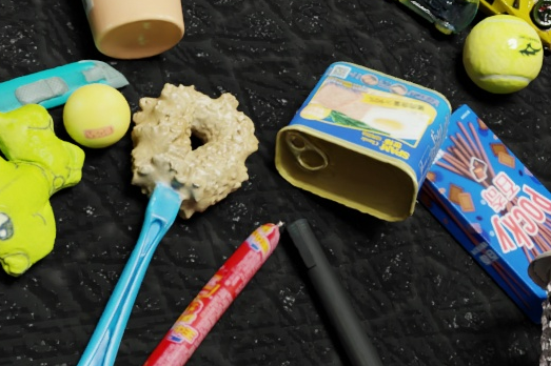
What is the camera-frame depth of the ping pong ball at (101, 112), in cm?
60.1
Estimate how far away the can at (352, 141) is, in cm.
67.0
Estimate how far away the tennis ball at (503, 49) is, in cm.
79.1
